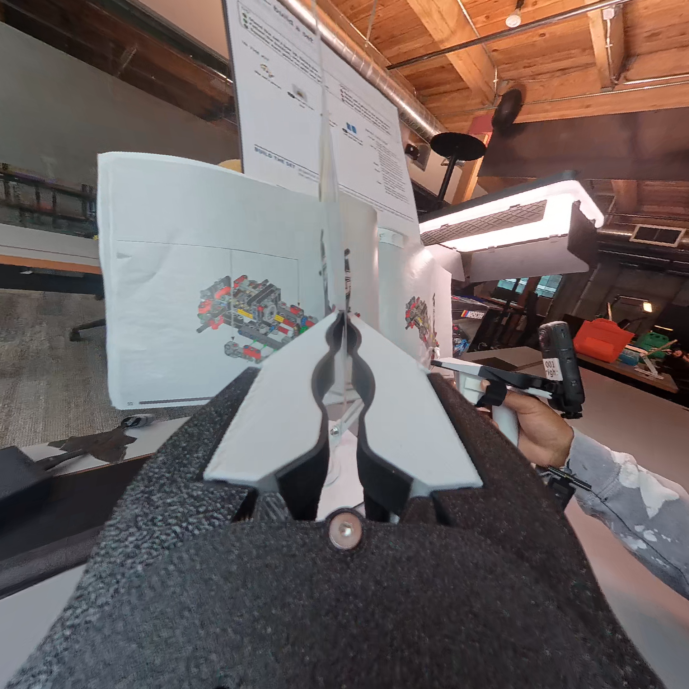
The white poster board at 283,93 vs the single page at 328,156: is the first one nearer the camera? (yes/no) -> no
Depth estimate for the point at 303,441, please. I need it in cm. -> In camera coordinates, the point at 303,441 has a depth of 7.2 cm.
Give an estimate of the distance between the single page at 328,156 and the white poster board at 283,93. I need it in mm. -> Going straight from the single page at 328,156 to the white poster board at 283,93 covers 244 mm.
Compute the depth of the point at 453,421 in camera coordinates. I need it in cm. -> The camera is separated from the point at 453,421 by 7.8 cm.
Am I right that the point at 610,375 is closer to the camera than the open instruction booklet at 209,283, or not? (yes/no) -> no
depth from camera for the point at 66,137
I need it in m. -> The range from the camera to the point at 66,137 is 2.520 m.
